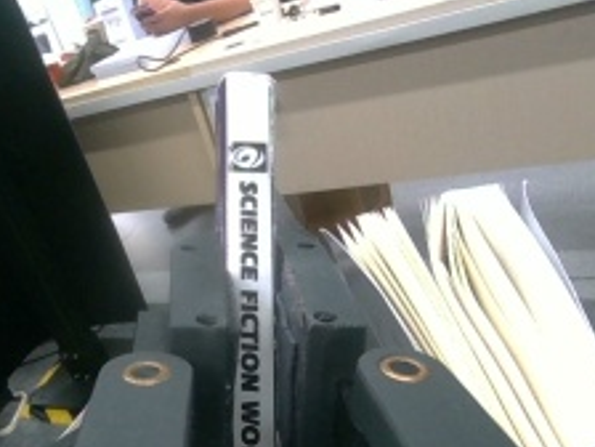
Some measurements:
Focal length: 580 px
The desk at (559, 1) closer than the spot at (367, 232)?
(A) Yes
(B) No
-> B
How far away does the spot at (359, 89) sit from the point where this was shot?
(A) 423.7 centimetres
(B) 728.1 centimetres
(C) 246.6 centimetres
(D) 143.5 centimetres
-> D
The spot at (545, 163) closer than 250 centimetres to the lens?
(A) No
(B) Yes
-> B
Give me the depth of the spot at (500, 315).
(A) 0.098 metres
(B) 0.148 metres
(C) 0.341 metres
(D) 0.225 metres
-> B
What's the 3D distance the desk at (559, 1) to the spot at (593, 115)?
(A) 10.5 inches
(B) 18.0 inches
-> A
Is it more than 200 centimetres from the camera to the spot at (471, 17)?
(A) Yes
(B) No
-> B
